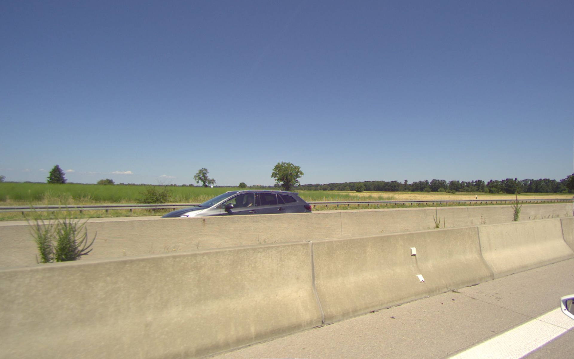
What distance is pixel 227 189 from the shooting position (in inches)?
1435

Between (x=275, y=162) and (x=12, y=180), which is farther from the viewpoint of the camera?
(x=275, y=162)

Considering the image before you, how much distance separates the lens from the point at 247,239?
530cm

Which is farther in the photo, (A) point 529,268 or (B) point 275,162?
(B) point 275,162

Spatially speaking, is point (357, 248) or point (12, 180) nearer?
point (357, 248)

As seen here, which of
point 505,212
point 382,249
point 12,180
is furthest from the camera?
point 12,180

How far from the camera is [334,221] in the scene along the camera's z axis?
6397mm

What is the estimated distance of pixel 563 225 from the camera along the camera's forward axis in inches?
280

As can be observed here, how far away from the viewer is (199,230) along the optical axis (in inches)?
193

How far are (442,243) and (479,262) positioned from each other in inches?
36.1

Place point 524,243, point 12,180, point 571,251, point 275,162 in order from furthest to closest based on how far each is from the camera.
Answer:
point 275,162 > point 12,180 > point 571,251 > point 524,243

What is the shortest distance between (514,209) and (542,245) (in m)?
5.14

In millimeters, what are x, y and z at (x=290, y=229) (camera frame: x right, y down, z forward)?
(20, 912, 5840)

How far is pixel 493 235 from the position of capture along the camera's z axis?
17.8 ft

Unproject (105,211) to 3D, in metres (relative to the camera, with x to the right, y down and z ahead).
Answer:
(-13.37, 2.07, 21.37)

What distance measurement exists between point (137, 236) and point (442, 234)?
4715 millimetres

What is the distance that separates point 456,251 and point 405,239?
4.07 feet

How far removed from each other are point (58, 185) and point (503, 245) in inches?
1450

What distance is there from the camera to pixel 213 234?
498 cm

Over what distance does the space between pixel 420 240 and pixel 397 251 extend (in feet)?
1.74

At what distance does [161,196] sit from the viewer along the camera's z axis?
84.1ft

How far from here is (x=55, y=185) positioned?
29881 mm

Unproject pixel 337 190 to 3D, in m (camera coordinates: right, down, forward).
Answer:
(9.06, 1.53, 54.77)
